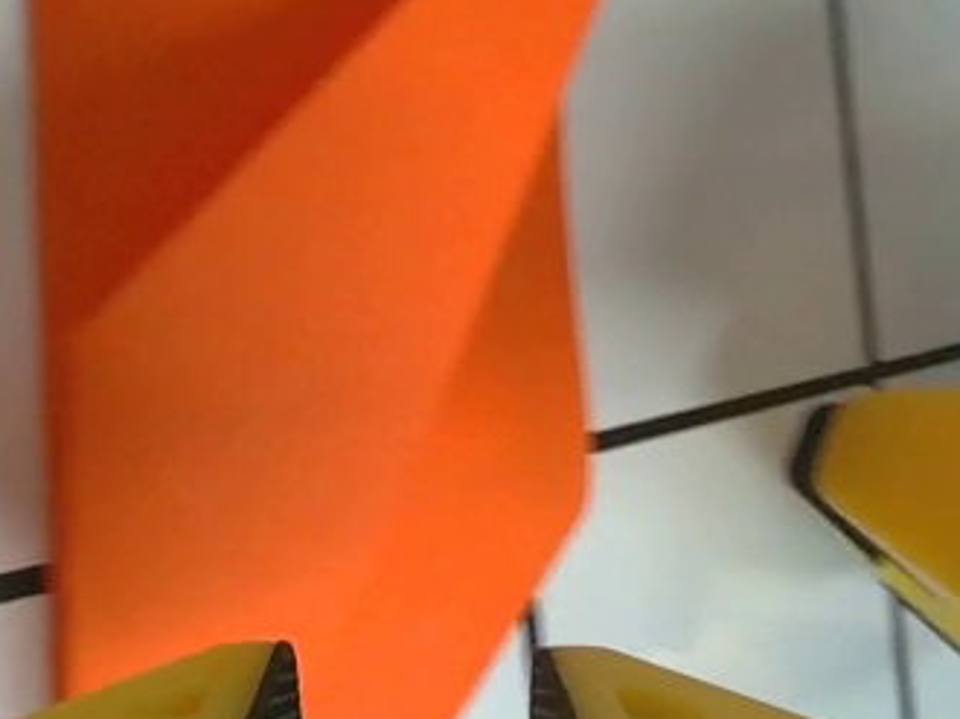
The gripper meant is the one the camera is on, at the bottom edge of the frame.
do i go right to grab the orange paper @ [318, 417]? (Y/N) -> N
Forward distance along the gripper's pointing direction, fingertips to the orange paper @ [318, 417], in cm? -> 5.3
